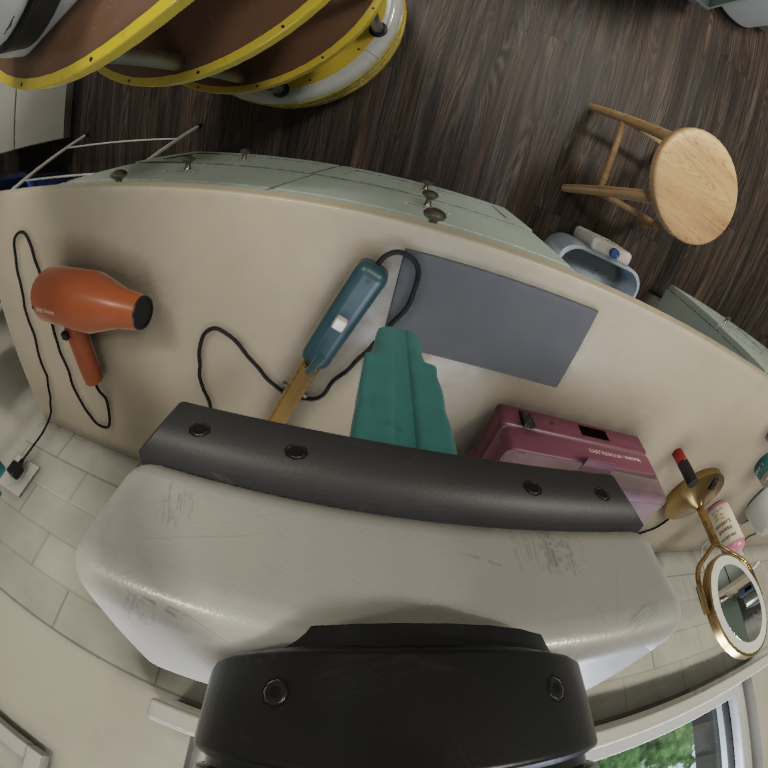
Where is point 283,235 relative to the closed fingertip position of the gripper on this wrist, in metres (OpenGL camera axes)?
(-0.105, 0.131, -0.147)

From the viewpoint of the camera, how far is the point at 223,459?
0.062 meters

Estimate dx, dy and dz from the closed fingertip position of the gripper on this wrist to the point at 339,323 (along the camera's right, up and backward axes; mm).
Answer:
(-48, 41, -157)

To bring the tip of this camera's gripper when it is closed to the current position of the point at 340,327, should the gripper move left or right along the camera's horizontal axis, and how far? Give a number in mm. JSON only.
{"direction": "left", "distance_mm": 47}

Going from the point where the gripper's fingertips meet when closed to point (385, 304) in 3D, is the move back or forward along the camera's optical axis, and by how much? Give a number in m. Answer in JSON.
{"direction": "forward", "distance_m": 0.185}

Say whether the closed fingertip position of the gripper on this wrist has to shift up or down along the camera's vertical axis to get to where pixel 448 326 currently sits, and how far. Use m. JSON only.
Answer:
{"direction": "up", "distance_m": 0.043}

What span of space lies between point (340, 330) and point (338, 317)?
0.042 feet

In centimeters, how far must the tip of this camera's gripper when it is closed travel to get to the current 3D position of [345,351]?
23.1

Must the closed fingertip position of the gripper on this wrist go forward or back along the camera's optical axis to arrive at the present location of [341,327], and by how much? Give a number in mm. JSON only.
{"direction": "forward", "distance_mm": 160}

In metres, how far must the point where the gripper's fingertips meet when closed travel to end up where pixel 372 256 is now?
0.189

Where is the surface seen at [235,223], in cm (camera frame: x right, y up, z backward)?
(-15.2, 16.4, -32.6)

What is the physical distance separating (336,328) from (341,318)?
0.035ft

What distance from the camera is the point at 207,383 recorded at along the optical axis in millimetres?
460

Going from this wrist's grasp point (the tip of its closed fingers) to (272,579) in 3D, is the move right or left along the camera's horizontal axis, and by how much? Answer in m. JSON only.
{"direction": "left", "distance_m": 0.020}

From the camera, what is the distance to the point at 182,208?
0.315 m

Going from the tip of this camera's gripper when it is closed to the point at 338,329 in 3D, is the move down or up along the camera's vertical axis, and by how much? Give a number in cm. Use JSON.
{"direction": "up", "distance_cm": 3.5}

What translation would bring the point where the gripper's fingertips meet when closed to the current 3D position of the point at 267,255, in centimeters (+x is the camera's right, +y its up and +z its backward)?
(-12.6, 11.6, -16.1)

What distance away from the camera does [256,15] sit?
29.8cm

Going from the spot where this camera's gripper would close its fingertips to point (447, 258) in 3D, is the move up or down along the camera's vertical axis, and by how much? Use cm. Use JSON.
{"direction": "up", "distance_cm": 10.4}
